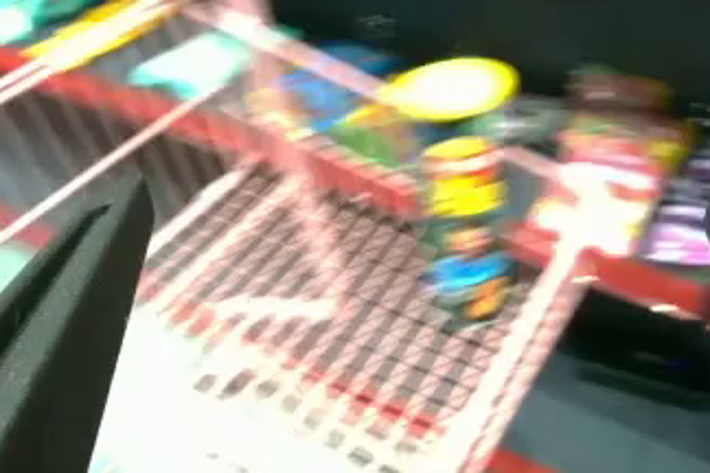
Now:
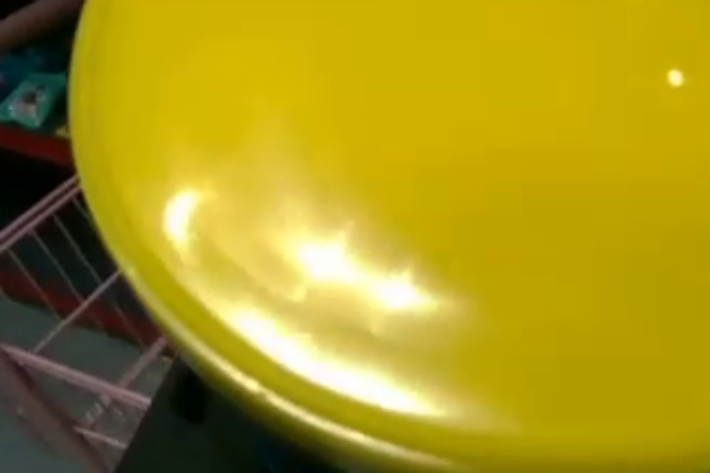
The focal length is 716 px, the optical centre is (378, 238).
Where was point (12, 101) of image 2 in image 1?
out of view
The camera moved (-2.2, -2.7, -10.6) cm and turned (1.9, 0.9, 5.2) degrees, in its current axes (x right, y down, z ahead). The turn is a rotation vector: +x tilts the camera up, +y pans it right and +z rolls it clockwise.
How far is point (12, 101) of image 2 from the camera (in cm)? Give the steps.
Match in image 1: out of view, so can't triangulate
Depth ≈ 123.8 cm
